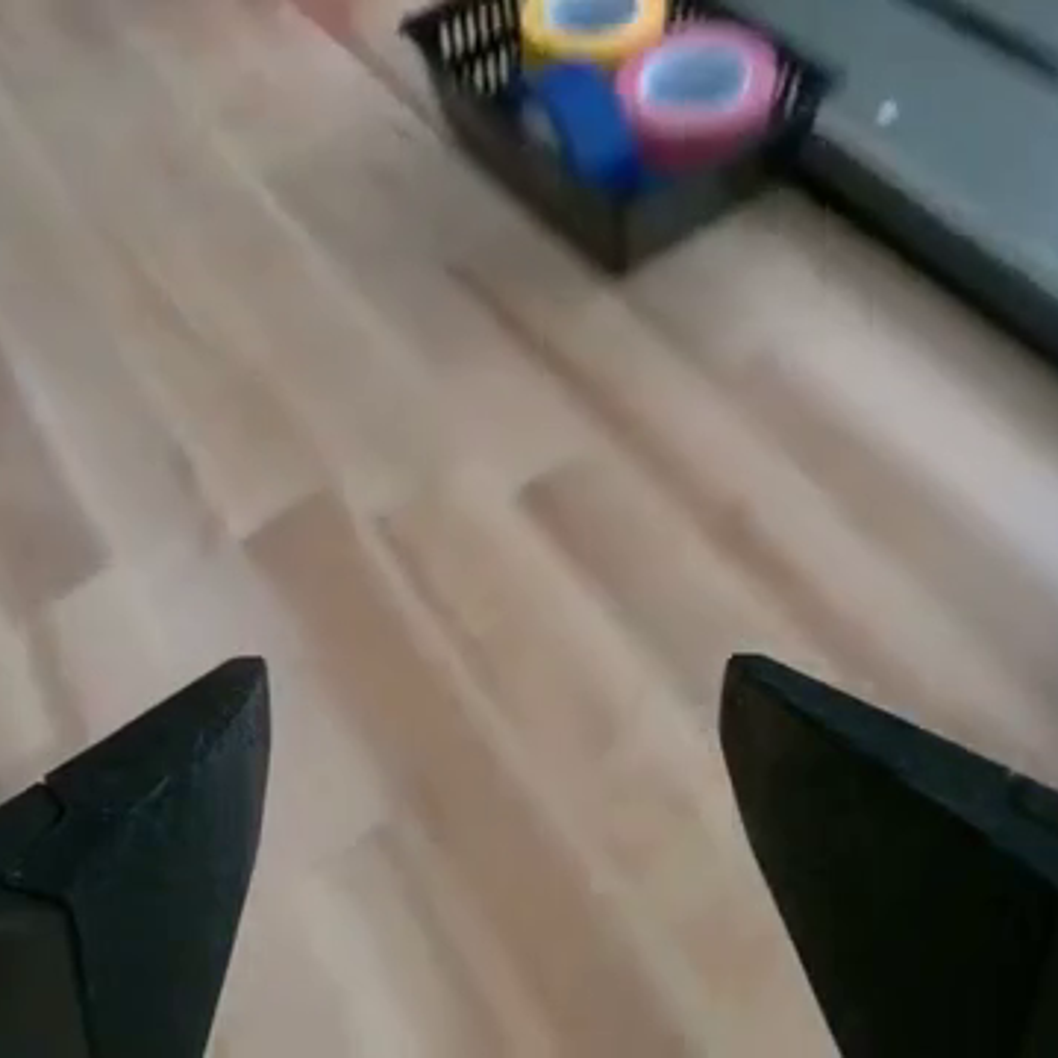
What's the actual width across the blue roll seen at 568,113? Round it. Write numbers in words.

Three centimetres.

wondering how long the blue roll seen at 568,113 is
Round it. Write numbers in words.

Five centimetres.

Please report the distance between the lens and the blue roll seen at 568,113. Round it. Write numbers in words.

Thirty-six centimetres.

